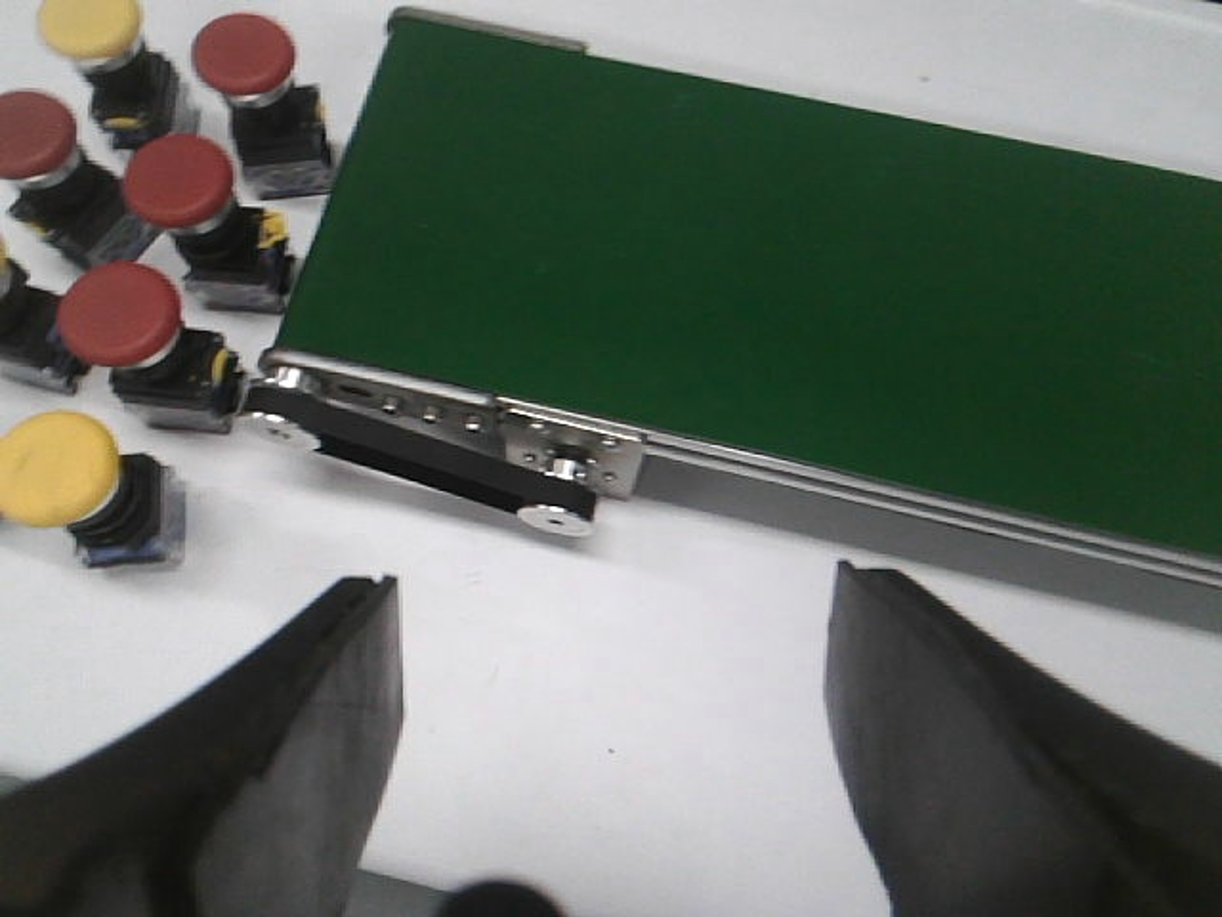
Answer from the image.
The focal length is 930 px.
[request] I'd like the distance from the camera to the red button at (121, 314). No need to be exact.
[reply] Roughly 308 mm.
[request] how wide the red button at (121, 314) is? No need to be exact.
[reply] 38 mm wide.
